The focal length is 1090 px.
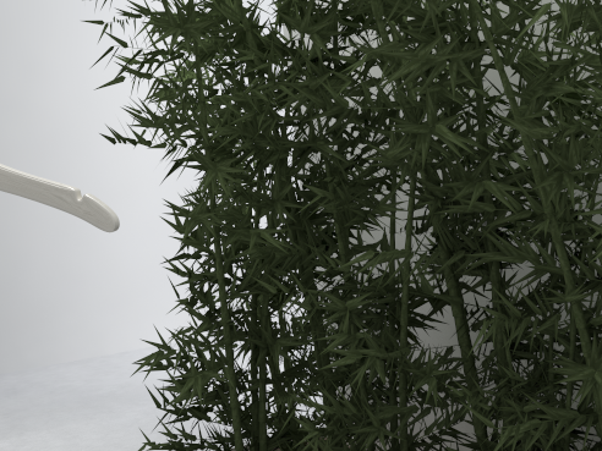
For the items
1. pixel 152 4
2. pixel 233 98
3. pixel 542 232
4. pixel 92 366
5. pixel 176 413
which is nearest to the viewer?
pixel 542 232

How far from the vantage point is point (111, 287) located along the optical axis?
8631 millimetres

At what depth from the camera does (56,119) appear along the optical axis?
843 centimetres

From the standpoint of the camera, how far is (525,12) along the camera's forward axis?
2.73 meters

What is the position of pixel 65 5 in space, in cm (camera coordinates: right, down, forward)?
(-184, -173, 844)

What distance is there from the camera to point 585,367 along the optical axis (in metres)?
2.64

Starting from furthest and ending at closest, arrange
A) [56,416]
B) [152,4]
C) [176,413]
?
[152,4], [56,416], [176,413]

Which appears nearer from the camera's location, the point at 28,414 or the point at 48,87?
the point at 28,414

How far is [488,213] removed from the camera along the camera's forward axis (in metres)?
2.92

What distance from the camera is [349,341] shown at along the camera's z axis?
3314mm

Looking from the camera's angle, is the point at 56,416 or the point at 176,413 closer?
the point at 176,413

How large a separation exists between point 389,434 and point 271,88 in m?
1.12

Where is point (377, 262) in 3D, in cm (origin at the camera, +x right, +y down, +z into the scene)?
(21, 10, 303)

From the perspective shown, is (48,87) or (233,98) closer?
(233,98)

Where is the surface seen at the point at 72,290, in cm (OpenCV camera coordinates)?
(-177, 50, 850)

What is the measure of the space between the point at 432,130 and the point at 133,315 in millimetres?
6114

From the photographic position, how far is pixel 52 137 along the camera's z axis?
27.6ft

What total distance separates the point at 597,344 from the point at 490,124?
29.4 inches

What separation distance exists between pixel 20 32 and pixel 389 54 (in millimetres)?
6114

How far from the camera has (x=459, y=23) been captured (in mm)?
3005

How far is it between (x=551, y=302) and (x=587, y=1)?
82 centimetres

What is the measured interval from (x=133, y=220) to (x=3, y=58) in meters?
1.62

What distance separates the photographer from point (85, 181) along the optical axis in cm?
853
